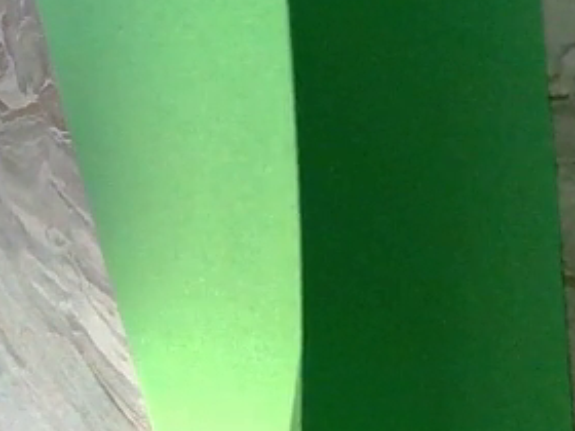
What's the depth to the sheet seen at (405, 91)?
0.081 m.
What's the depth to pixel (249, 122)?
0.108 m.
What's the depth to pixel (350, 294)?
0.091 m.
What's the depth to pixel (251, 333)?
0.128 m.
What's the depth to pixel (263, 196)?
0.111 m.
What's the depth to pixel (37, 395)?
0.284 m.
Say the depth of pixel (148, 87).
0.131 m.
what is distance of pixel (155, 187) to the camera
0.142 m.
